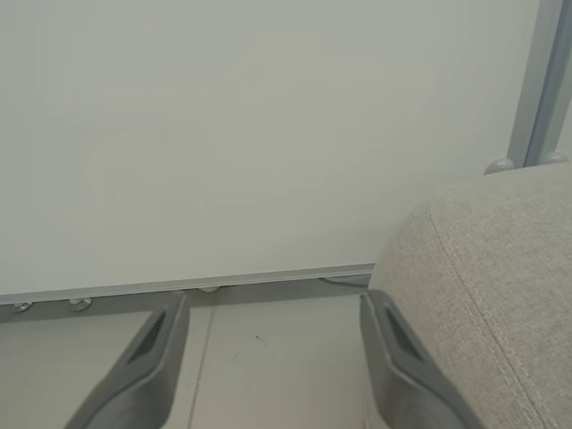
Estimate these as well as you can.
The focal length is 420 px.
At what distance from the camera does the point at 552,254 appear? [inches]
9.0 in

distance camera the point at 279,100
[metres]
0.532 m

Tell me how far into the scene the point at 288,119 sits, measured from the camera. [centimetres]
54.5 cm

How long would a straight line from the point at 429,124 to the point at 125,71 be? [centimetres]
38.3 cm

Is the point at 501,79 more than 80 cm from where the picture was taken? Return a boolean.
false

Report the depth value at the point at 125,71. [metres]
0.499 m

